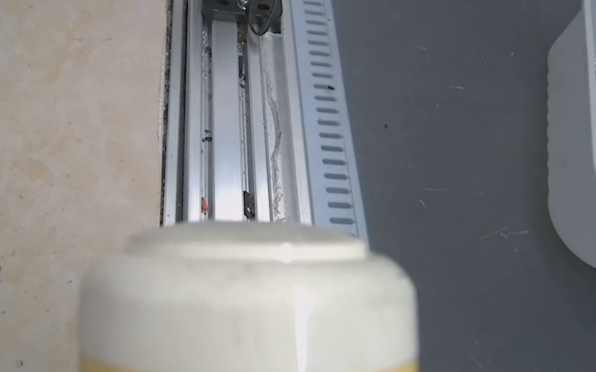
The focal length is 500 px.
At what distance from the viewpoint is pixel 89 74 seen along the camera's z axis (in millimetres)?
356

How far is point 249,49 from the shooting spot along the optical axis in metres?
0.410

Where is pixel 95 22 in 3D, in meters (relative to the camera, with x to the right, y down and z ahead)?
(-0.163, -0.122, 0.376)

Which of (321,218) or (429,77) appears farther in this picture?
(429,77)

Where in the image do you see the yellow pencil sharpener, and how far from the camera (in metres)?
(244,367), 0.055 metres

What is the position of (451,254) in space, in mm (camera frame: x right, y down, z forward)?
(104, 43, 382)

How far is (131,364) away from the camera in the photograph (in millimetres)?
57

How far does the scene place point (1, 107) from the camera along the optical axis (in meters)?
0.325

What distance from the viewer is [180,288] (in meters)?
0.057

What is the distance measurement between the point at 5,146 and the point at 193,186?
13.0 centimetres

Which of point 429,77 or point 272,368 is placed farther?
point 429,77

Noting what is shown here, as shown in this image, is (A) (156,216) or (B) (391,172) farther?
(B) (391,172)

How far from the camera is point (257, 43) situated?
1.362 ft

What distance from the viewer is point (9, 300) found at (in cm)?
27.9

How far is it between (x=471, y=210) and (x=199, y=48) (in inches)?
9.41

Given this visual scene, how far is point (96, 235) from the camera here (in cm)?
31.0

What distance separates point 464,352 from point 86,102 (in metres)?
0.300

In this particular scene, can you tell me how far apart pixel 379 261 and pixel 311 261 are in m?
0.011
